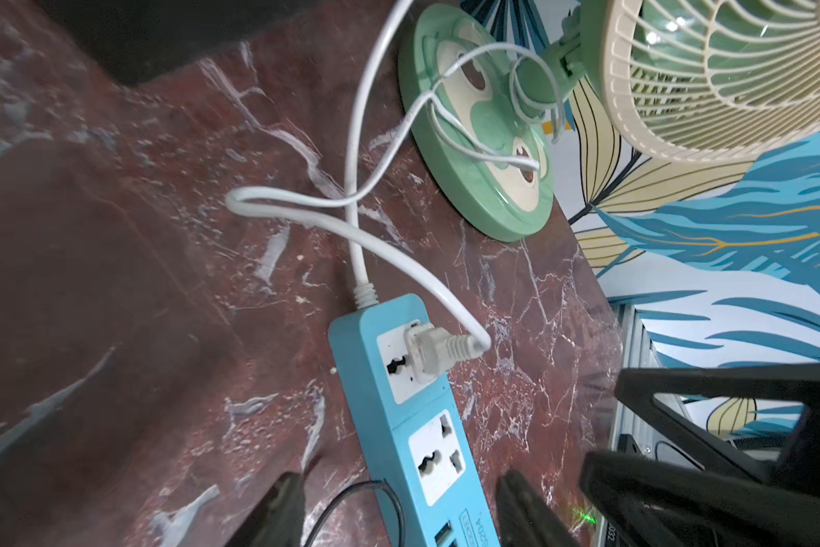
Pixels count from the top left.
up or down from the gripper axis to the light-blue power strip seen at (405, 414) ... Down.
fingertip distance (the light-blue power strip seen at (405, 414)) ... 0.082 m.
